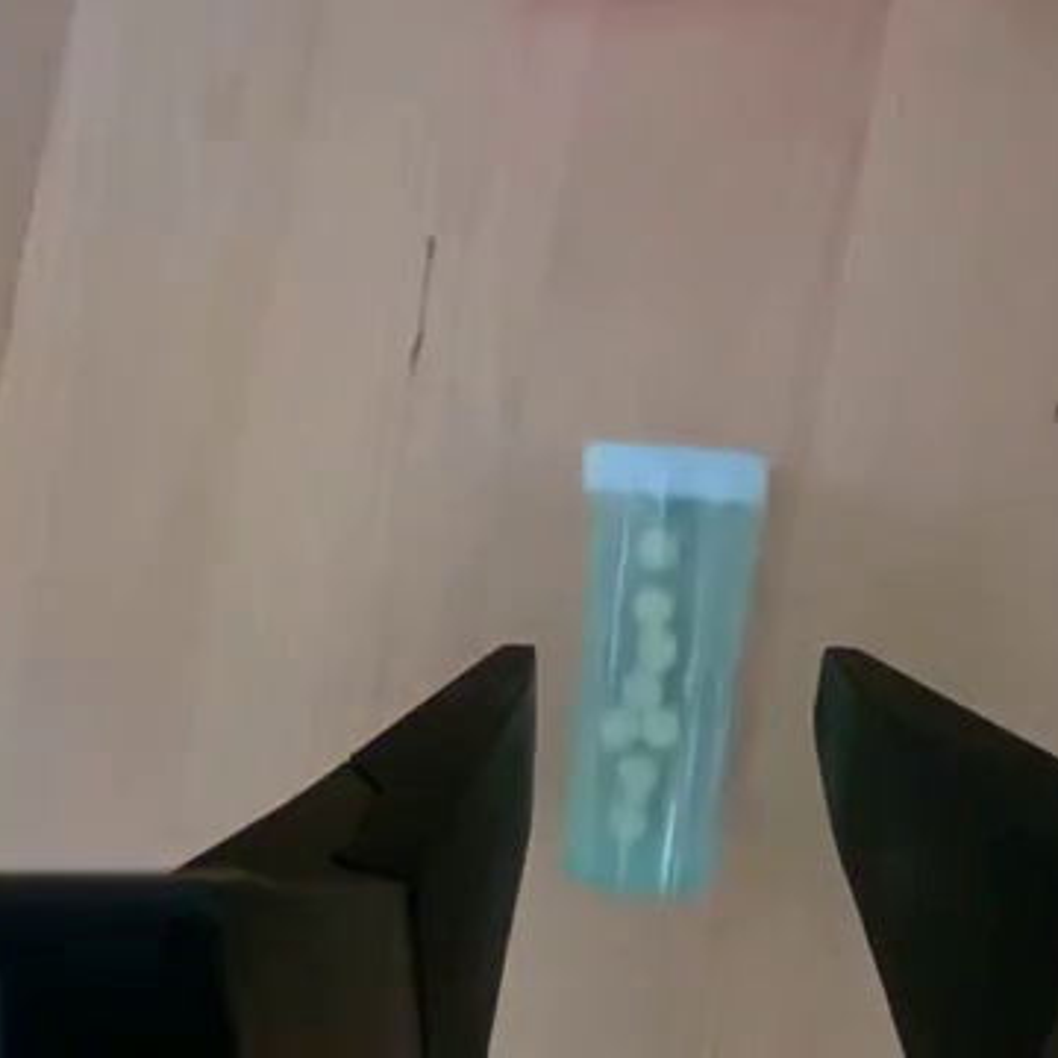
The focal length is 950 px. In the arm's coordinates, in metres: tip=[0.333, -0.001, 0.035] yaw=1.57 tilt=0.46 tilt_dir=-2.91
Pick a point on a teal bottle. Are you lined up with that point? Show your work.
Teal bottle: at (656, 671)
Where the gripper would land: (685, 684)
Error right in the image ≈ -0.004 m
Error up in the image ≈ 0.002 m
Image right, in the arm's axes = (cos(yaw), sin(yaw)) = (cos(1.57), sin(1.57)) = (0.001, 1.000)
Image up, in the arm's axes = (-sin(yaw), cos(yaw)) = (-1.000, 0.001)
Move = error right · image right + error up · image up = -0.004 · (0.001, 1.000) + 0.002 · (-1.000, 0.001) = (-0.002, -0.004) m
New position = tip + move = (0.333, -0.001) + (-0.002, -0.004) = (0.331, -0.005) m
Distance to move = √((-0.002)² + (-0.004)²) = 0.004 m
Lined up (within 0.02 m)? 0.004 < 0.02, so yes
